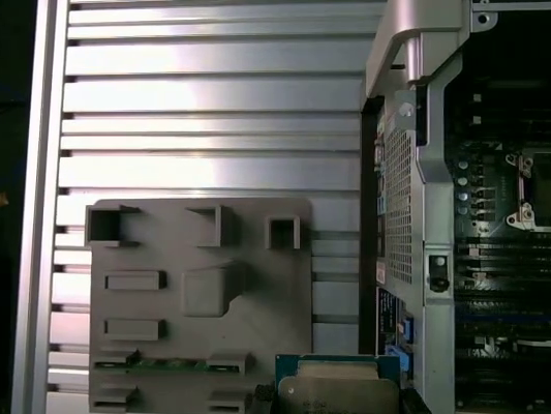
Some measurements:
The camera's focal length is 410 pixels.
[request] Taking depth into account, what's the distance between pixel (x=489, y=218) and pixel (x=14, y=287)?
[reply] 135.3 centimeters
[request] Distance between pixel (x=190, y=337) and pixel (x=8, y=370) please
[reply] 122.7 centimeters
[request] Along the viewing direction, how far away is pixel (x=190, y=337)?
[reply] 38.8 centimeters
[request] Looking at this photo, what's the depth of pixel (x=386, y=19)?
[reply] 26.1 centimeters
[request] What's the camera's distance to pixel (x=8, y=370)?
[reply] 126.8 centimeters
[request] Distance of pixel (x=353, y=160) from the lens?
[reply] 39.5 centimeters
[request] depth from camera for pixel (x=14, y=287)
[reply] 124.7 centimeters
